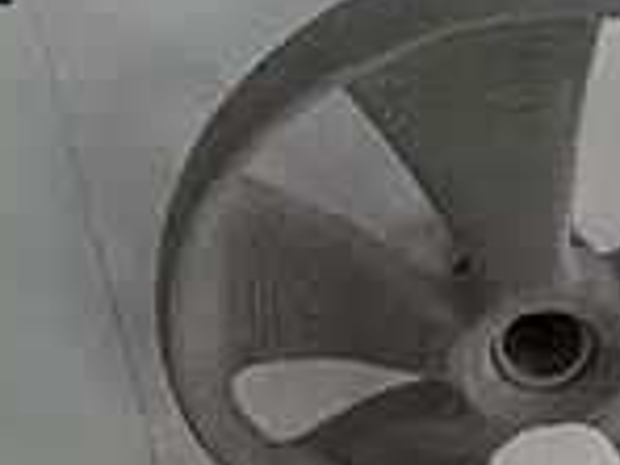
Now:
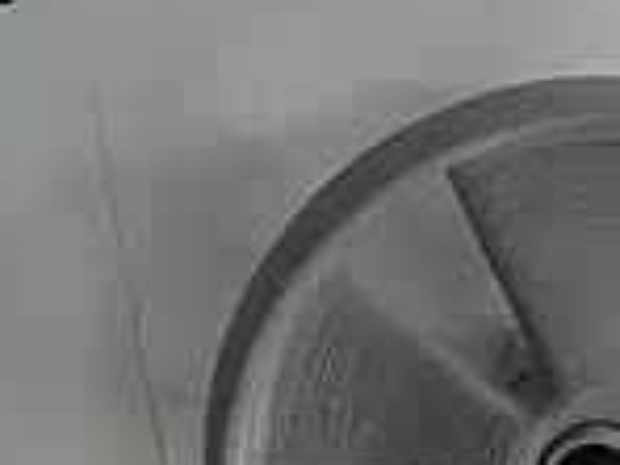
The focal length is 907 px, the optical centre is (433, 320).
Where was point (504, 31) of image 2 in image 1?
out of view
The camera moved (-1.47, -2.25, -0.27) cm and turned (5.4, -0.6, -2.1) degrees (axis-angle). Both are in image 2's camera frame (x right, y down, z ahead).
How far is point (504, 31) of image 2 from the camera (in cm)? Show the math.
In image 1: out of view, so can't triangulate
Depth ≈ 39.1 cm
